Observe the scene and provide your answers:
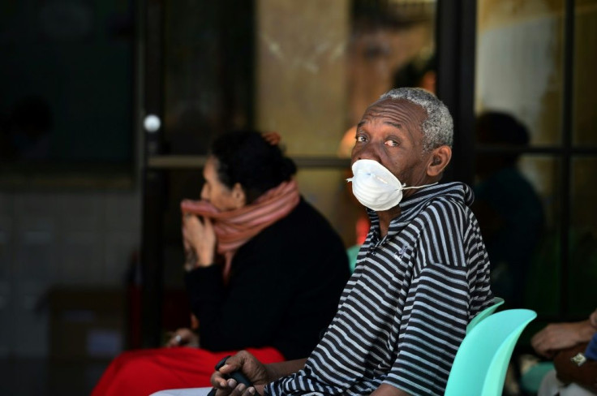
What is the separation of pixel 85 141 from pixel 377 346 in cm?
760

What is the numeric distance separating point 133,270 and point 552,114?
3772 mm

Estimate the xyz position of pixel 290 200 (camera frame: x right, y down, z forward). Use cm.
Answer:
(-2, 1, 526)

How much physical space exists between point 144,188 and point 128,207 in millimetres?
3777

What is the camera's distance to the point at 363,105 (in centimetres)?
782

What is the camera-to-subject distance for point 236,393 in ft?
12.6

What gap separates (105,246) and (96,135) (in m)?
0.85

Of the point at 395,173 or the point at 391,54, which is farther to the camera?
the point at 391,54

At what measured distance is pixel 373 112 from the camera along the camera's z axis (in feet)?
12.0

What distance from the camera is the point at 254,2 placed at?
25.0ft

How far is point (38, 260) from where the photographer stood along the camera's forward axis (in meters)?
10.5

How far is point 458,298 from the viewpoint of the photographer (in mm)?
3369

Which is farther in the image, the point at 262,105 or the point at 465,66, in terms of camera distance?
the point at 262,105

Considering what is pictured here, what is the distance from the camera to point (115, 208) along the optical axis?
10445mm

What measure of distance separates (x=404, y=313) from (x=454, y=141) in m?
2.90

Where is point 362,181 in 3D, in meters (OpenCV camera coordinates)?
(0.12, -0.03, 3.48)

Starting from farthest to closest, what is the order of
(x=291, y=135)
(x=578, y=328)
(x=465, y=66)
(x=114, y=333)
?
1. (x=114, y=333)
2. (x=291, y=135)
3. (x=465, y=66)
4. (x=578, y=328)

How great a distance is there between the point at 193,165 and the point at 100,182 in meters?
3.89

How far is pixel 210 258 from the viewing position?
17.4 ft

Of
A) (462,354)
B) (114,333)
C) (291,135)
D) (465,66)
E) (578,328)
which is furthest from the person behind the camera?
(114,333)

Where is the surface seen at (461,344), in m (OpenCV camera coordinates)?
(0.29, 0.26, 3.21)

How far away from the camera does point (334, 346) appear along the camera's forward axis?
371cm

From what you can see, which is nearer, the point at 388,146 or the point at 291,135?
the point at 388,146
